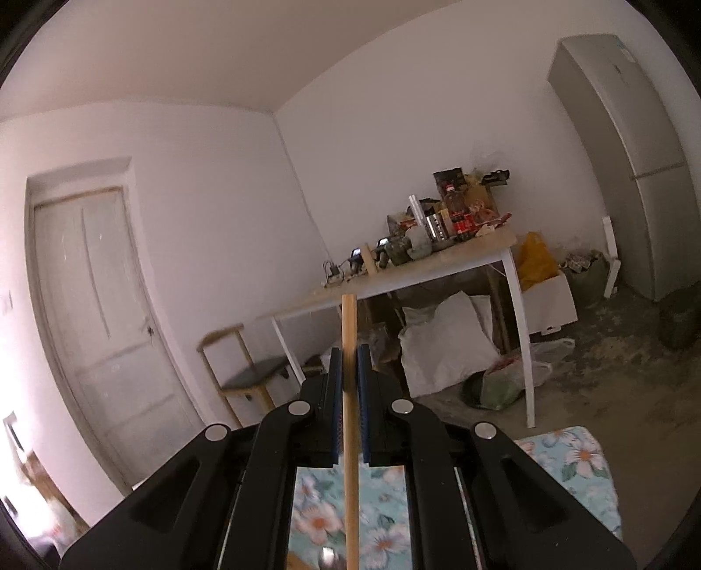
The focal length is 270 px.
Can you tell if point (311,212) is closer to the camera than point (234,277)? (Y/N)
=> N.
Can you tell if point (497,267) is closer to the camera than point (309,128)? (Y/N)
=> Y.
Tell me the distance between the camera and point (373,162).
=> I'd say 2.10 m.
